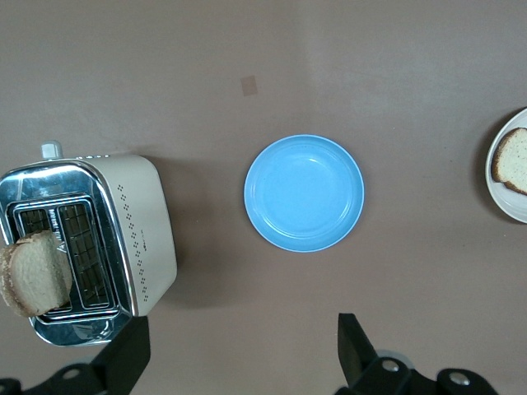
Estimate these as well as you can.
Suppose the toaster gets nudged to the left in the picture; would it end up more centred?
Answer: no
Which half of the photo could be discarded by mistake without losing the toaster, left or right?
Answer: right
